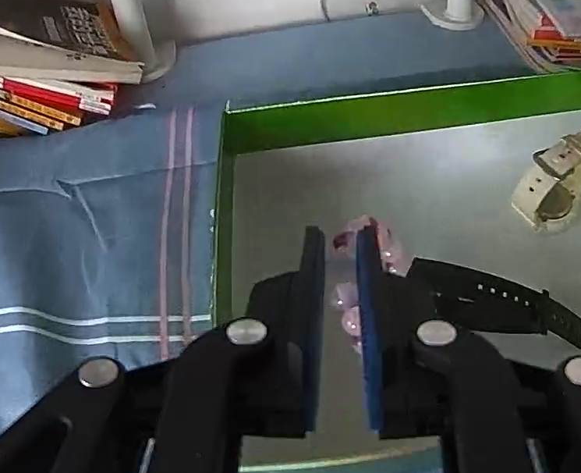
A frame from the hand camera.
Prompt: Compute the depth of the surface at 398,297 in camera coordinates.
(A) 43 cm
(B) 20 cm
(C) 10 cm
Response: C

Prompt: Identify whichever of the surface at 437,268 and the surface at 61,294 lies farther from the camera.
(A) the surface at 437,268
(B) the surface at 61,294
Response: B

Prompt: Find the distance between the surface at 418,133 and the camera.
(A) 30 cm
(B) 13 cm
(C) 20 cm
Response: A

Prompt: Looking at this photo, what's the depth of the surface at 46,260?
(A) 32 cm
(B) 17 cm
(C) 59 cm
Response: A

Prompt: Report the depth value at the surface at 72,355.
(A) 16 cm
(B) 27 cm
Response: B

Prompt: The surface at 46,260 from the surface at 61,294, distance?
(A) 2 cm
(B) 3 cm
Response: B

